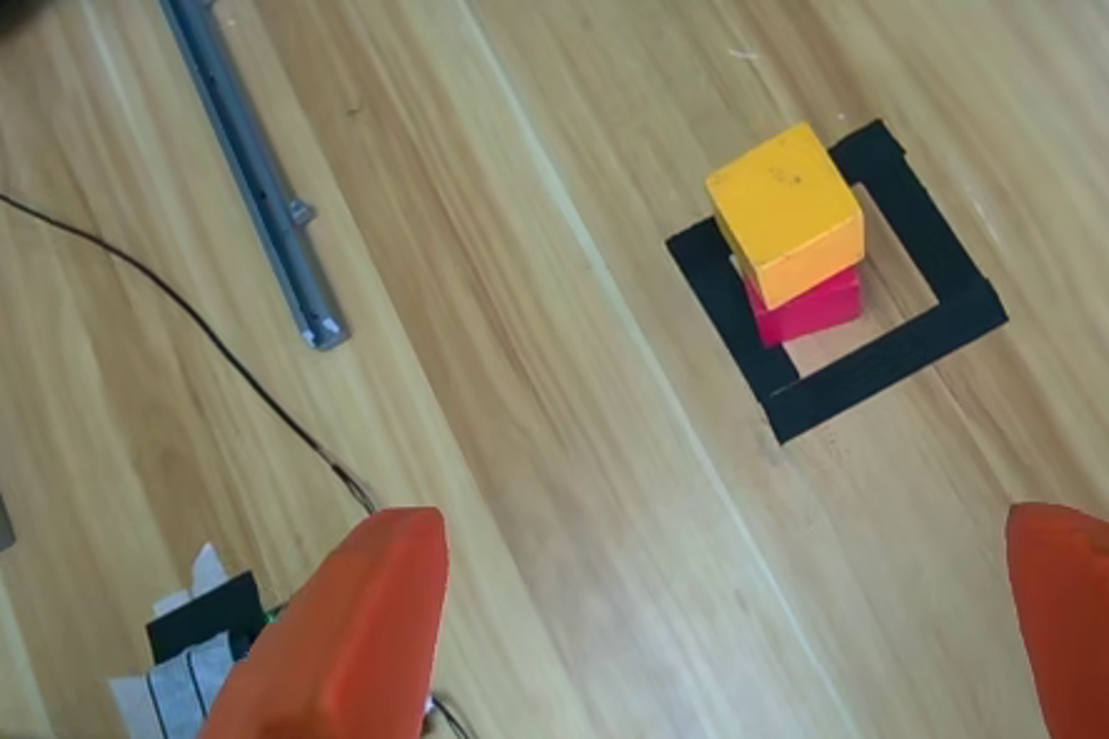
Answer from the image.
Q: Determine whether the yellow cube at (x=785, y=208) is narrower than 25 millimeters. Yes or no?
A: No
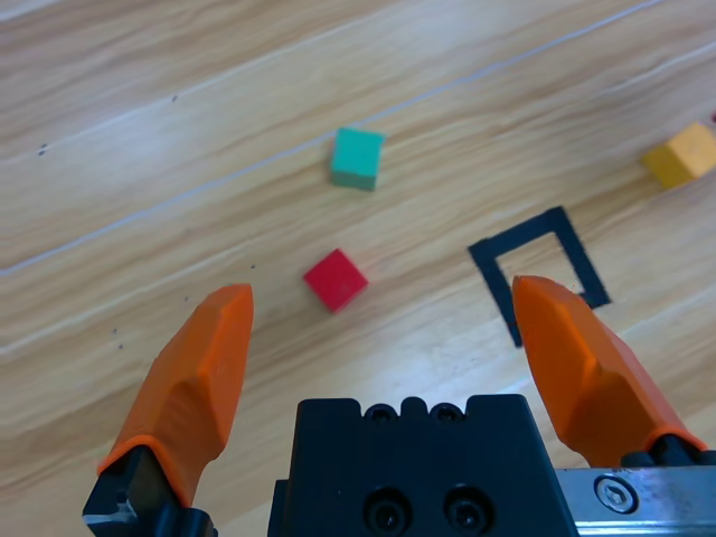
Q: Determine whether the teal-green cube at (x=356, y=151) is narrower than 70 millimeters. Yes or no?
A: Yes
